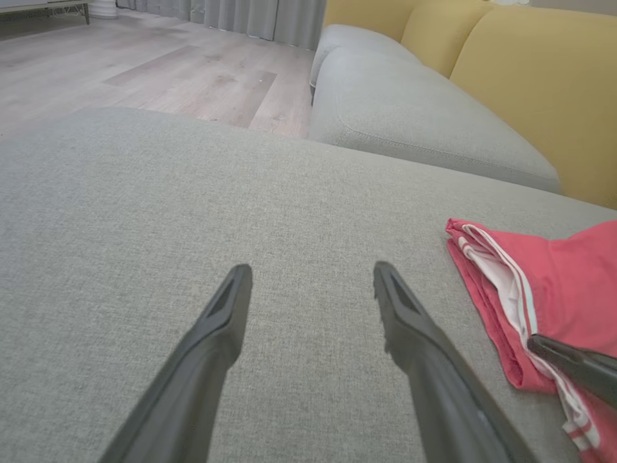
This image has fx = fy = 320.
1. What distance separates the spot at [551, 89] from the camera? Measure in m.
0.85
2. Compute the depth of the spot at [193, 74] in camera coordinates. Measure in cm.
186
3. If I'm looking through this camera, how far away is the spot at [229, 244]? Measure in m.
0.24
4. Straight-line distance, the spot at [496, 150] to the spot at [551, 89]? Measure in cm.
37
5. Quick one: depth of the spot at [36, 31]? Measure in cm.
198
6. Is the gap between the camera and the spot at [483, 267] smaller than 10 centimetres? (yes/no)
No.
